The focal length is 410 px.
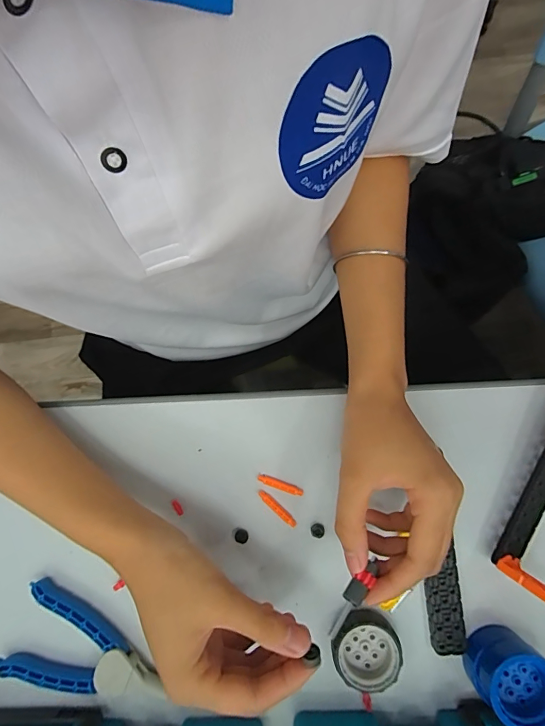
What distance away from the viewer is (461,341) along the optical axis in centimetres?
59.3

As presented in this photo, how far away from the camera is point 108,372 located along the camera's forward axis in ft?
1.809

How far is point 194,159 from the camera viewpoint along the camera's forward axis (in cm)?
18.7

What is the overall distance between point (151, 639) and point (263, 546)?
0.102 meters

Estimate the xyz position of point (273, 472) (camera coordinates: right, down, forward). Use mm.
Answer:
(1, 88, 328)

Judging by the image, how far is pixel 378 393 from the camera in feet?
0.937

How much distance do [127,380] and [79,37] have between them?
446 millimetres

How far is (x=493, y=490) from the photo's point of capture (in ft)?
1.071

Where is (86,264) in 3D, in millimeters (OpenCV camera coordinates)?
(-98, -52, 216)

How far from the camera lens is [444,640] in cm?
30.5

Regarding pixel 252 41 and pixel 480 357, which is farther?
pixel 480 357

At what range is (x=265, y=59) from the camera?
161 mm

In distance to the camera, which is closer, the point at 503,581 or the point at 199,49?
the point at 199,49

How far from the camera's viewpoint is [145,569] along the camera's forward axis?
24.9 cm

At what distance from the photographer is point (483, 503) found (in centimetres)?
32.7

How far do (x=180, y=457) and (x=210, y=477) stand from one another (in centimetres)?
3.0

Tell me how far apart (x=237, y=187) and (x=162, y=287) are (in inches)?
3.51

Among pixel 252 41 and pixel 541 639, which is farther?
pixel 541 639

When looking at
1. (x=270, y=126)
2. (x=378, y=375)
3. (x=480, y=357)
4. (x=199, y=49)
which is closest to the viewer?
(x=199, y=49)

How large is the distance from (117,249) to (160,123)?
0.066 metres

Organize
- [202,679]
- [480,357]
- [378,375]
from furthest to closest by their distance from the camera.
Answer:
[480,357] → [378,375] → [202,679]

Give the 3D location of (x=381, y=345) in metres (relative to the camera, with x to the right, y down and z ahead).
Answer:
(0.080, -0.013, 0.298)

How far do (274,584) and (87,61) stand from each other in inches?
13.14
